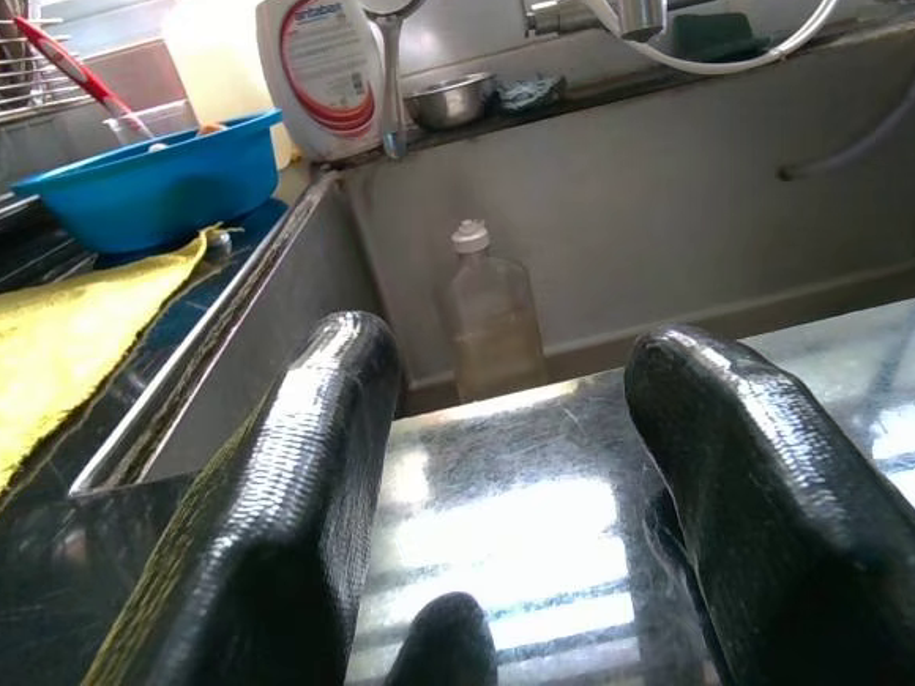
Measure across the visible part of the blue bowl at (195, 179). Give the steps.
Real size ≈ 13.6 cm
Edge pixels: (62, 224), (273, 154)
Apparent size = √((273 − 62)² + (224 − 154)²) = 222 px
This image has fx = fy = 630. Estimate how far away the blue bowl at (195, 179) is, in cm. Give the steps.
Depth = focal length × real size / apparent size = 630 × 13.6 / 222 = 38.6 cm
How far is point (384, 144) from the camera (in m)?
0.546
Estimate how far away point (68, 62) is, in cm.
49.3
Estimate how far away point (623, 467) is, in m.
0.115
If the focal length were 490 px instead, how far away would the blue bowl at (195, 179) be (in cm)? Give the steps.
Depth = focal length × real size / apparent size = 490 × 13.6 / 222 = 30.0 cm
